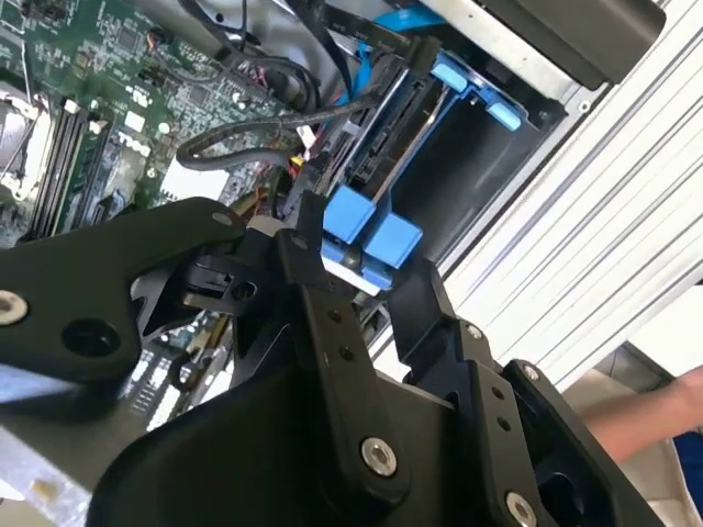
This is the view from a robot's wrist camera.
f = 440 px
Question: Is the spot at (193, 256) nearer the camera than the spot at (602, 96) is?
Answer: yes

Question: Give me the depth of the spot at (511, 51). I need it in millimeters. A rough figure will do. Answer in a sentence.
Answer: The estimated depth of the spot at (511, 51) from the camera is 172 millimetres.

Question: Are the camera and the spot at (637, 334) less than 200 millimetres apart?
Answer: no

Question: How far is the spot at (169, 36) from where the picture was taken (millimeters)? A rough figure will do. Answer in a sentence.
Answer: The distance between the camera and the spot at (169, 36) comes out to 307 millimetres.

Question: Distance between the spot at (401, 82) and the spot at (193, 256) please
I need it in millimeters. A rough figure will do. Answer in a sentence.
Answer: The straight-line distance between the spot at (401, 82) and the spot at (193, 256) is 142 millimetres.

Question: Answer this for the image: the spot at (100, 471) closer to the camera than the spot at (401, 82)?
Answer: yes

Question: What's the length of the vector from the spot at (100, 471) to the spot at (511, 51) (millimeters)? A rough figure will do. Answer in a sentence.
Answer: The estimated distance from the spot at (511, 51) to the spot at (100, 471) is 188 millimetres.

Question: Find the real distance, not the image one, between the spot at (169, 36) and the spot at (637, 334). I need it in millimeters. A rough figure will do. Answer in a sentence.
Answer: The segment joining the spot at (169, 36) and the spot at (637, 334) has a length of 628 millimetres.

